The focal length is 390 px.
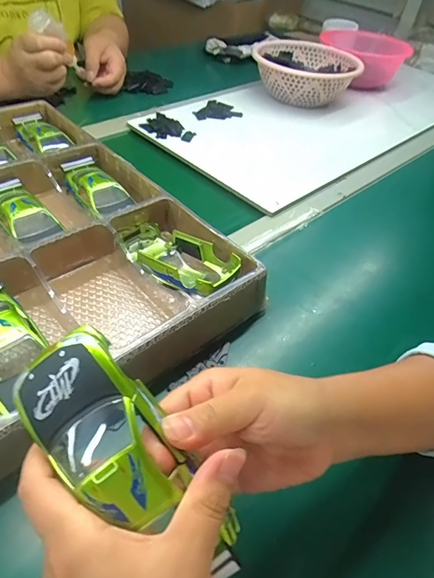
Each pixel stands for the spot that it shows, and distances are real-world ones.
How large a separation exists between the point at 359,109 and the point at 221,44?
36.2 centimetres

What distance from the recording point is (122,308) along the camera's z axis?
1.212 feet

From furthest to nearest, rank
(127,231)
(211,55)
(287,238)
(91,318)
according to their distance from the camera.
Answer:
(211,55), (287,238), (127,231), (91,318)

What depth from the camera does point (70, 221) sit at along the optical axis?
45.0 centimetres

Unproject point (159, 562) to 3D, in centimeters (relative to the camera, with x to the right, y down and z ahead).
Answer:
(-2.3, 10.9, 15.5)

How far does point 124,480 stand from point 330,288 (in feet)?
1.043

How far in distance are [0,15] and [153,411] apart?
797 mm

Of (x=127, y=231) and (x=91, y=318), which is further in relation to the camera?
(x=127, y=231)

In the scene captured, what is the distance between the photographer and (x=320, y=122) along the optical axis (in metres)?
0.768

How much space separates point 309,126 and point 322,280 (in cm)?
47.0

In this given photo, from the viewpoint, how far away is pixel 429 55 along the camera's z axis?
982mm

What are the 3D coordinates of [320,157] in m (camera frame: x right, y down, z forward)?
(0.228, -0.291, 0.866)

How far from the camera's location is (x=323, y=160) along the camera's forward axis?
2.888 feet

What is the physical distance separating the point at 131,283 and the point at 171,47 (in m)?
1.249

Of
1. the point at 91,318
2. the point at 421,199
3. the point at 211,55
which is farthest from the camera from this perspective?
the point at 211,55

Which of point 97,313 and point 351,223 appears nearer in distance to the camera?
point 97,313

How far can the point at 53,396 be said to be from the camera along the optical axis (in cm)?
18.4

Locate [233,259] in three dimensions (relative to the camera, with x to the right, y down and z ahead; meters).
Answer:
(0.016, -0.028, 0.369)

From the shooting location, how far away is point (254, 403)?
19.8 cm

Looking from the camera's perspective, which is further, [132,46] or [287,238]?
[132,46]

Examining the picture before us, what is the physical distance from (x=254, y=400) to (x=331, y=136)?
0.756 m

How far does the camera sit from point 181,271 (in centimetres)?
40.6

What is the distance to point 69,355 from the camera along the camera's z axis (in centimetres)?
18.7
